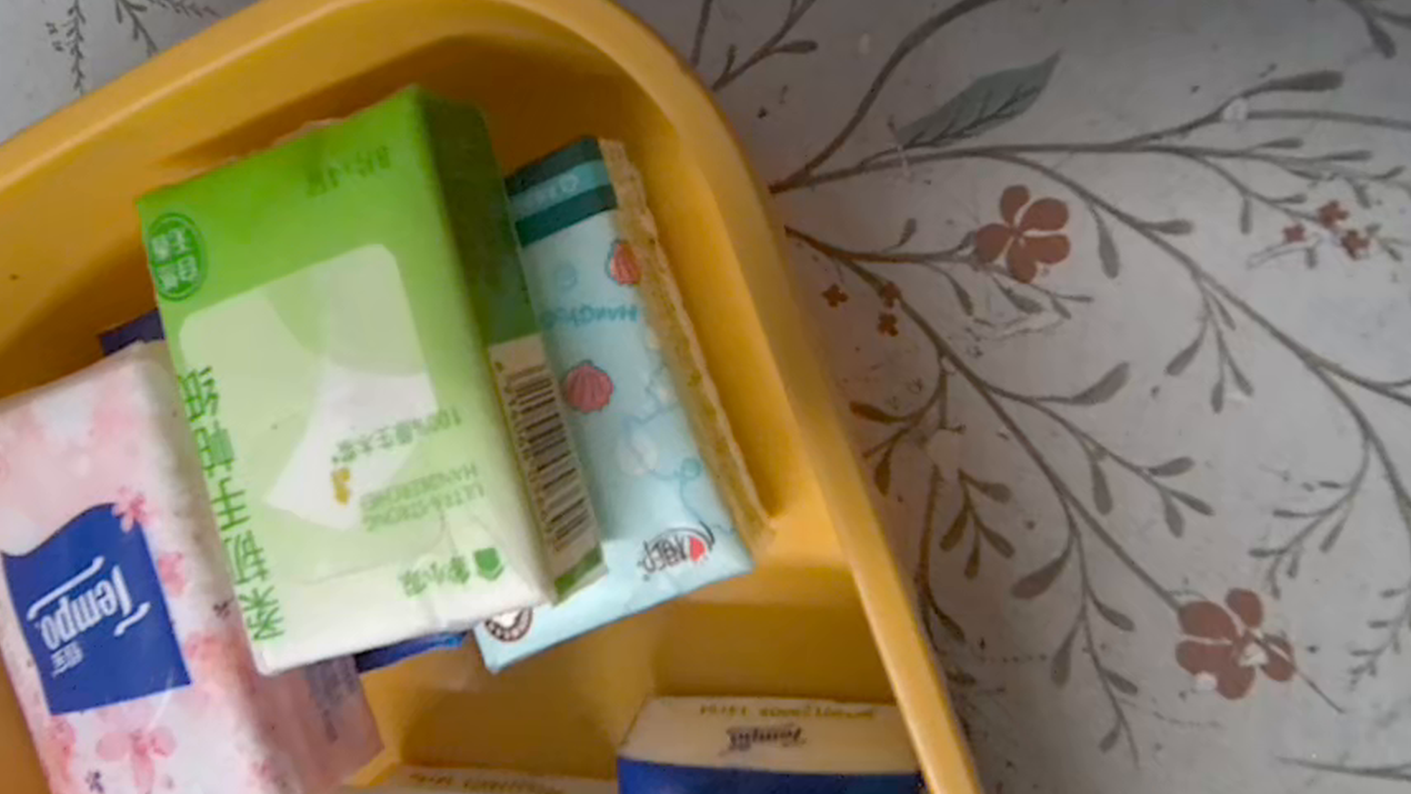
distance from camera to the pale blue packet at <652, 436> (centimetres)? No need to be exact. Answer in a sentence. It's 19 cm away.
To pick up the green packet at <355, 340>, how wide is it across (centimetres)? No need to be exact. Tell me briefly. The green packet at <355, 340>: about 6 cm.
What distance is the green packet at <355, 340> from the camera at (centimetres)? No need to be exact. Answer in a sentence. It's roughly 17 cm from the lens.
